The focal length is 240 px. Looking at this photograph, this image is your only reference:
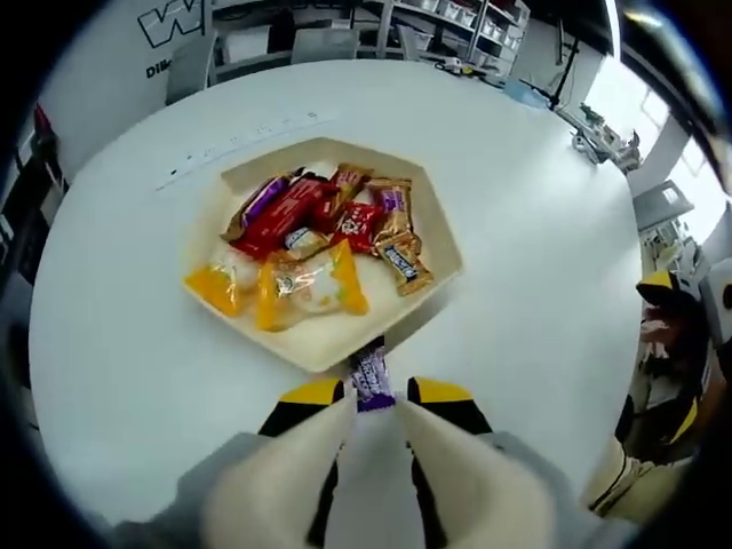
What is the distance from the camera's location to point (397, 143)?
287mm

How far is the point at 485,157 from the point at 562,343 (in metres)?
0.281

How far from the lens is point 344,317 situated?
15.2 cm

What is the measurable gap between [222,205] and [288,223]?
83 millimetres

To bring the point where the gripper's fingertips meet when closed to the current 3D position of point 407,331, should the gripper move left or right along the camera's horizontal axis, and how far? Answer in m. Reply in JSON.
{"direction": "right", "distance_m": 0.027}

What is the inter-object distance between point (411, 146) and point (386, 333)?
0.814 feet

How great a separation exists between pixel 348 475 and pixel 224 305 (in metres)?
0.126

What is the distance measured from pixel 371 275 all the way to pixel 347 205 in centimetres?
6.0

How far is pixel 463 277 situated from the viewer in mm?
187

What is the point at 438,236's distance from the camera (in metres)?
0.175

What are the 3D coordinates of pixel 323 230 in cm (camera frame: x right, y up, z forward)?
(-3.7, 3.3, 17.9)

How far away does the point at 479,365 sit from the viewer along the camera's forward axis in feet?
0.493

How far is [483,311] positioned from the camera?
0.173 m

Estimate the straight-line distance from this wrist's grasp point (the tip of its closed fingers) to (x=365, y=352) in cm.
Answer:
1.4

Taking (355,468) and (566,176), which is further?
(566,176)

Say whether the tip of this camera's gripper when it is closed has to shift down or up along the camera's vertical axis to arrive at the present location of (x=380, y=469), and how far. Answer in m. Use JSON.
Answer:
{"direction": "down", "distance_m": 0.067}

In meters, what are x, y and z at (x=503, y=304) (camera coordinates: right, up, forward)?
(0.110, -0.026, 0.178)

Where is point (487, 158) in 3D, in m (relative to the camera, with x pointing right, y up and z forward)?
(0.177, 0.176, 0.307)

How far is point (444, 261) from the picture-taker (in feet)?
0.543

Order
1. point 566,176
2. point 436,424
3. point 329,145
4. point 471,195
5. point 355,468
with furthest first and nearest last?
1. point 566,176
2. point 471,195
3. point 329,145
4. point 355,468
5. point 436,424

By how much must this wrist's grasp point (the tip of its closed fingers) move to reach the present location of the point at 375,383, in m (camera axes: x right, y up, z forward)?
(0.005, -0.014, 0.007)

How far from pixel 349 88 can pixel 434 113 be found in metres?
0.201

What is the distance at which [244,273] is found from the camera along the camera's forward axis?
0.445 feet

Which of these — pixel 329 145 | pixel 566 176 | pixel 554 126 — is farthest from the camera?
pixel 554 126

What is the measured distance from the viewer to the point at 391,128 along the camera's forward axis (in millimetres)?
312

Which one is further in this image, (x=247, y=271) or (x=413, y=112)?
(x=413, y=112)

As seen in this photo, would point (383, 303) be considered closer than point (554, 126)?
Yes
